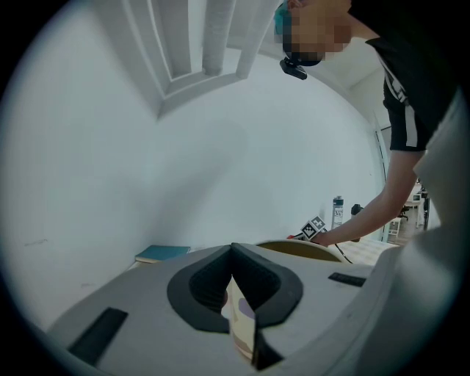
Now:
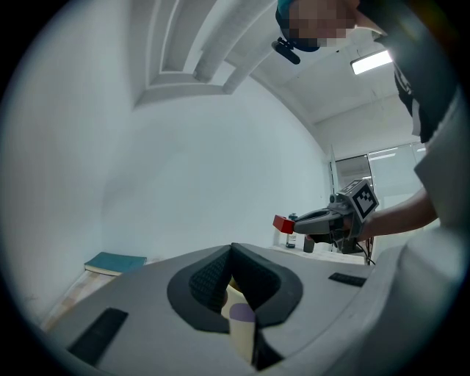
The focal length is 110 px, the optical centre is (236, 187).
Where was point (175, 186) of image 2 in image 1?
[209, 181]
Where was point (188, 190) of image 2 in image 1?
[222, 183]
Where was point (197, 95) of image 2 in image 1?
[213, 90]
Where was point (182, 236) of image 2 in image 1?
[221, 226]
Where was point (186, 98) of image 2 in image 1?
[203, 95]
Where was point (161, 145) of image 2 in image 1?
[191, 145]
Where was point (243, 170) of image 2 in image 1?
[276, 154]
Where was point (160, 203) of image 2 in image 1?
[198, 198]
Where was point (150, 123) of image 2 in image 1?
[176, 128]
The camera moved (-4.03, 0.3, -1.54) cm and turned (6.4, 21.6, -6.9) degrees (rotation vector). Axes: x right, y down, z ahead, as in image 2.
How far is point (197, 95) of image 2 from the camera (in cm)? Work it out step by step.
Match in image 1: (213, 90)
Lens distortion: too large to triangulate
Depth: about 59.0 cm
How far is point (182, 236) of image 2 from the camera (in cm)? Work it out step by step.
Match in image 1: (221, 226)
Lens distortion: too large to triangulate
Depth: about 47.7 cm
